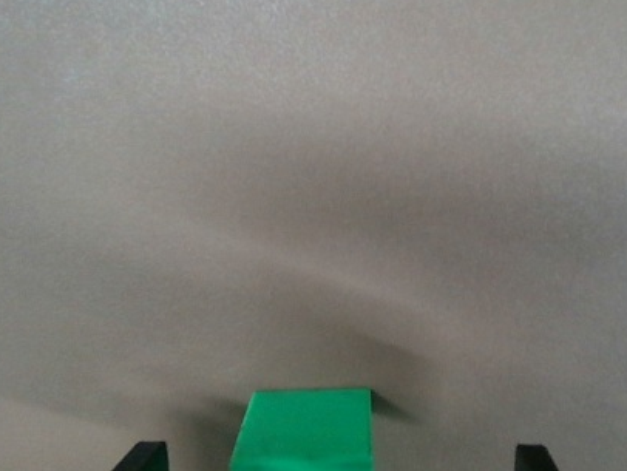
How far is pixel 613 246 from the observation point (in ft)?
0.482

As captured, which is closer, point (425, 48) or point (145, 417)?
point (425, 48)

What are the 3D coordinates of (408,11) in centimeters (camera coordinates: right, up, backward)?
(2.3, 5.3, -14.1)

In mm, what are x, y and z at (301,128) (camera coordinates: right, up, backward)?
(-2, 26, -149)

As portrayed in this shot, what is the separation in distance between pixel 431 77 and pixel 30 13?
97 millimetres

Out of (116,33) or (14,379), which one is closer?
(116,33)

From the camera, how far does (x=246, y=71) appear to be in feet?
0.486

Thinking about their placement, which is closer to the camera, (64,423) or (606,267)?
(606,267)

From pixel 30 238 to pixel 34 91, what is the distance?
0.037 meters

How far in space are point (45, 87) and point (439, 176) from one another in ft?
0.323

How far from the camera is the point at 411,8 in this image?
5.54 inches

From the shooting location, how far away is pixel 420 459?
167 millimetres

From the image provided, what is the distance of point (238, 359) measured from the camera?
164mm

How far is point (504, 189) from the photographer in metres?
0.147

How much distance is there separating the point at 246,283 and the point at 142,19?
0.068 meters

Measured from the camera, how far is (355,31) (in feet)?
0.470

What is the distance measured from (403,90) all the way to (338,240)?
40 mm

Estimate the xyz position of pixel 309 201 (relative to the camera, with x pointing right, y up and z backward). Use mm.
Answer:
(-1, 8, -152)

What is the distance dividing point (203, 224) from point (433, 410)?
80mm

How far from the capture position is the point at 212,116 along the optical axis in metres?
0.151

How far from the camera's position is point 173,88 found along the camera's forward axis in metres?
0.151
